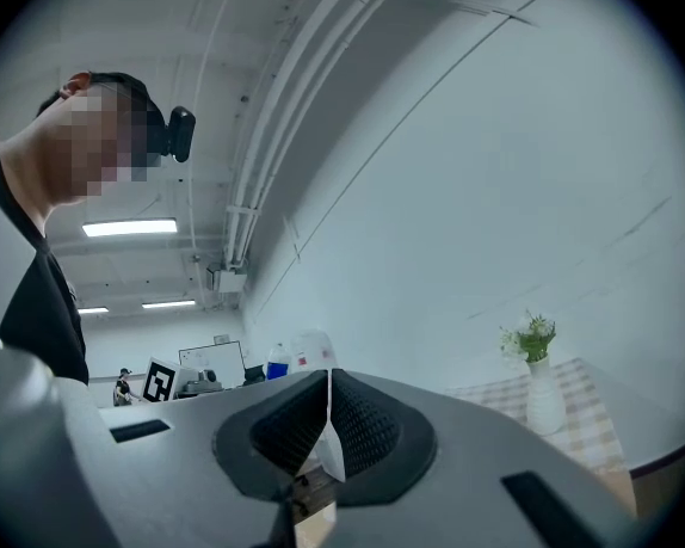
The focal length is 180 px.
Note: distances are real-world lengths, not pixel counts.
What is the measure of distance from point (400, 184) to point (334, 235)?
2.082 ft

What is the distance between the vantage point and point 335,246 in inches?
55.38

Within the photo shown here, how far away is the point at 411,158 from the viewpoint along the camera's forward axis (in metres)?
0.878

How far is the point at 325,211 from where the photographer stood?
1489 mm

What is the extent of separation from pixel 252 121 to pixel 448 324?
2.323 m

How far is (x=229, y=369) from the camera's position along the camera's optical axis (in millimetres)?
2790

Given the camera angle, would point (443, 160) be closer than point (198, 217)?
Yes

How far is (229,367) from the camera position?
280.9cm

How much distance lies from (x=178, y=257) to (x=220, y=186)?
1741mm

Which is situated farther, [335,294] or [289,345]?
[289,345]

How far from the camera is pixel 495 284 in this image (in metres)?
0.622

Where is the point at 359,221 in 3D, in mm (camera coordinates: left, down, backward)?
(-119, -355, -1199)

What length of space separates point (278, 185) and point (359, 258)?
1775mm

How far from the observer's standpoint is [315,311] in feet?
5.460

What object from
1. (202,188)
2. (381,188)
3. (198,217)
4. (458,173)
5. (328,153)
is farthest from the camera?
(198,217)

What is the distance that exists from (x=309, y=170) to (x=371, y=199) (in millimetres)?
938

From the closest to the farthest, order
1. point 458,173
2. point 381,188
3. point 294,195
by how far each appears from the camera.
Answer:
point 458,173 → point 381,188 → point 294,195

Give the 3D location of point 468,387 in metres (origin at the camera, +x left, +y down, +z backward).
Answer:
(-0.585, 0.507, -0.653)

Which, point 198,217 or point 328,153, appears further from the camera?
point 198,217

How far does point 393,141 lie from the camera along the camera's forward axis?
0.947 metres

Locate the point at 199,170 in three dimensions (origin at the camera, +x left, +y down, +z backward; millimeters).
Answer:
(1892, -1439, -1843)

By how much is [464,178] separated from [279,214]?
6.780 feet

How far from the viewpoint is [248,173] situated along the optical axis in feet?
4.606
